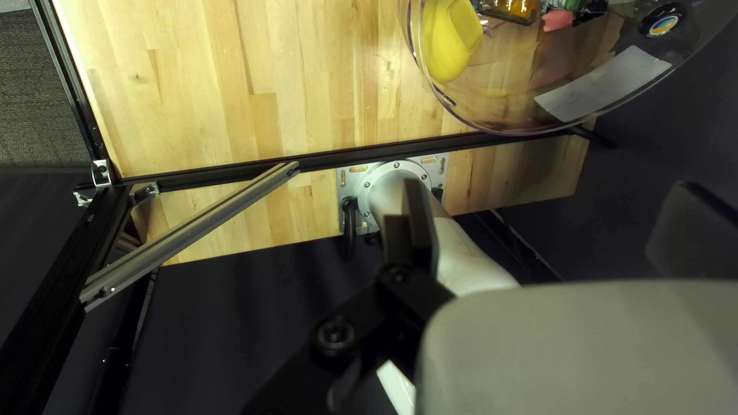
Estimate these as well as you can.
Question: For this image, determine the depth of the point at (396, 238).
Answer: 12.2 cm

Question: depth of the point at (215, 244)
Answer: 63.5 cm

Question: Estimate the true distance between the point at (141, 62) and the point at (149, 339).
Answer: 53.8 cm

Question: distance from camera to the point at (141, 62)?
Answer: 48.3 cm

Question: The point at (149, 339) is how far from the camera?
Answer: 77.8 cm

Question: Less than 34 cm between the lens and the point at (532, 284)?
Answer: Nope

